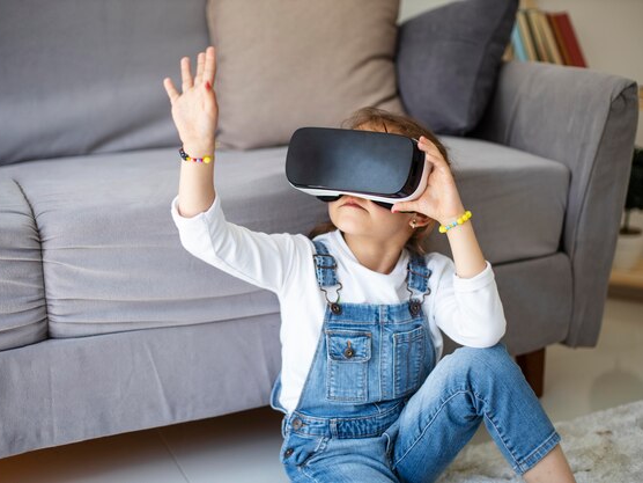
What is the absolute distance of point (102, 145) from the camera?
1.91 meters

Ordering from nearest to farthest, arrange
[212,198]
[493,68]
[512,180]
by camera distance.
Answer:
[212,198] → [512,180] → [493,68]

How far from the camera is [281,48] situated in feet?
6.22

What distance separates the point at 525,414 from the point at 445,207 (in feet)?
1.02

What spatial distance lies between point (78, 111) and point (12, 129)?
142mm

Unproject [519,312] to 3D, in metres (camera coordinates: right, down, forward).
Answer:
(0.39, 0.14, 1.68)

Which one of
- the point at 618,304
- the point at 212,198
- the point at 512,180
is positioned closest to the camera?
the point at 212,198

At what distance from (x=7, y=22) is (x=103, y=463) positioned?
934mm

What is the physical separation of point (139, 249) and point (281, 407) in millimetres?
343

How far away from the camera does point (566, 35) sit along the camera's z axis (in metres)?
2.56

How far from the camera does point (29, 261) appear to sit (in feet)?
4.31

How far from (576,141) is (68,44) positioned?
109cm

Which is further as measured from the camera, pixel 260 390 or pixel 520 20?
pixel 520 20

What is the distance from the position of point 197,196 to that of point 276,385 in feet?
1.36

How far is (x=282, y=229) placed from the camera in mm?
1471

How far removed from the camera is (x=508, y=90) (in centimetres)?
195

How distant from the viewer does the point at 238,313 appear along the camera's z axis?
145cm

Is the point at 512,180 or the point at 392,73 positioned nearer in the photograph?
the point at 512,180

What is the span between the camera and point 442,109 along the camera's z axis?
194 centimetres

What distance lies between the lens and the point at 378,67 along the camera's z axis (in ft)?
6.52

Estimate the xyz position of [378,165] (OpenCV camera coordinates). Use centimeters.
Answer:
(8, -11, 119)

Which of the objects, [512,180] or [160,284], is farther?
[512,180]

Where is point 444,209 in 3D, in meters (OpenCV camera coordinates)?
(0.18, -0.05, 1.22)
